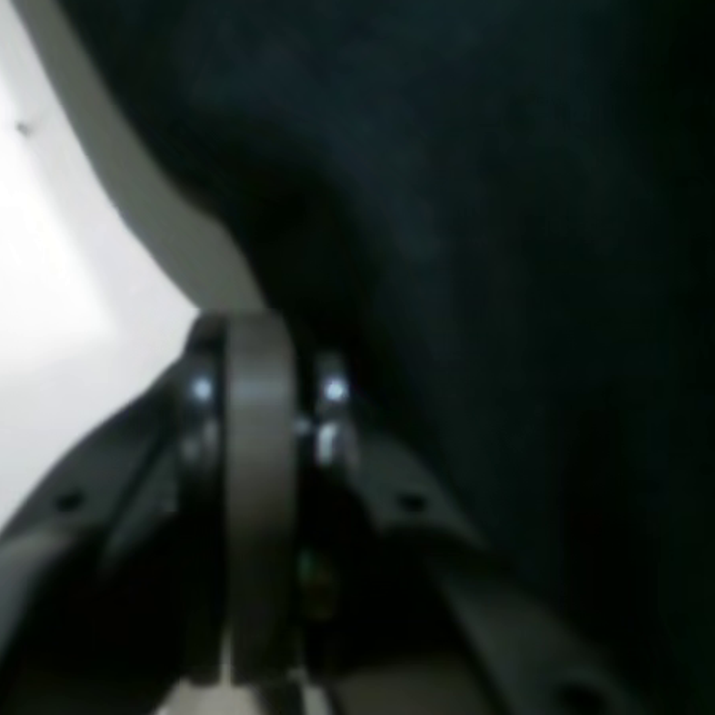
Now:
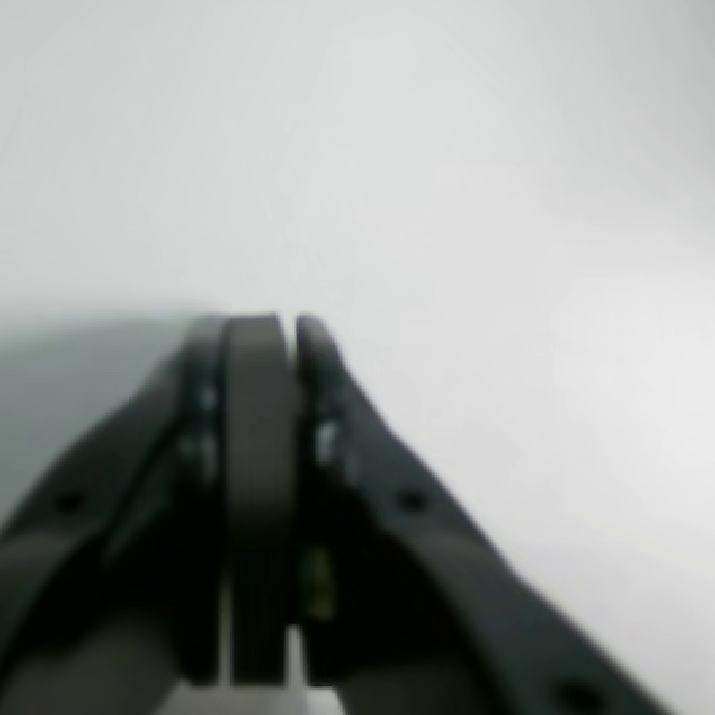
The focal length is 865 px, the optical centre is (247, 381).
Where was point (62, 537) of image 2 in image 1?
on the gripper
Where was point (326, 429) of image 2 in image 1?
on the gripper
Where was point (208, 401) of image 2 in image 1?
on the gripper
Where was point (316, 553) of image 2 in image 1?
on the gripper
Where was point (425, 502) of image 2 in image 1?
on the gripper
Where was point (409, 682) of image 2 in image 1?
on the gripper
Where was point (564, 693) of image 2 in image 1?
on the gripper
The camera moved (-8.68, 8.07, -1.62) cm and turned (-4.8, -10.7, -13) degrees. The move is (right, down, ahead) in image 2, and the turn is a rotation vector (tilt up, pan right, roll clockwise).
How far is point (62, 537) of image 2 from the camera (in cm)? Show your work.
In image 1: it moves with the camera, so can't triangulate
Estimated depth ≈ 8.2 cm
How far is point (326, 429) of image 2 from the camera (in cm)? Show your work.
In image 1: it moves with the camera, so can't triangulate
Estimated depth ≈ 9.7 cm
